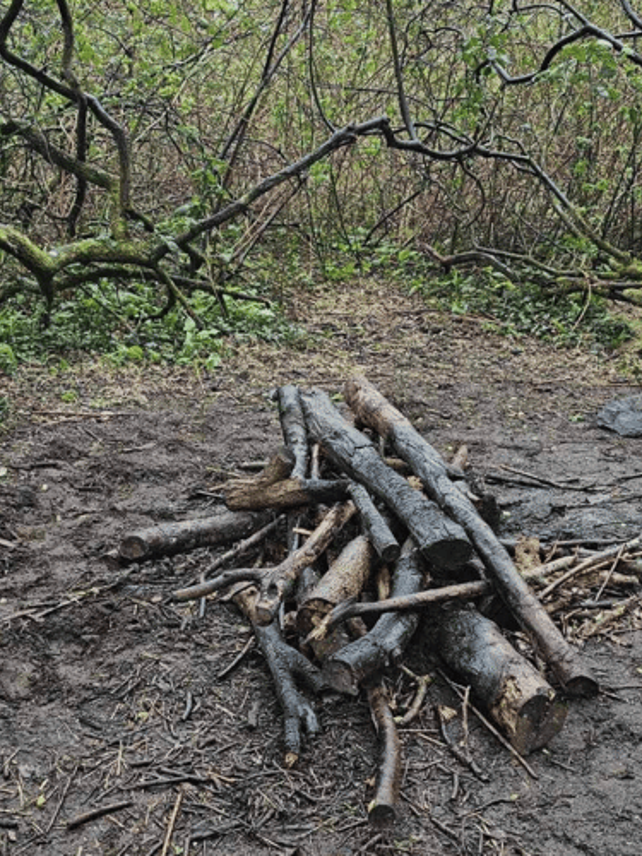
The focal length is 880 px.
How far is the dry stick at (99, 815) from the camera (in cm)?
276.8
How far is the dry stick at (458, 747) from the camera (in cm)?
299.2
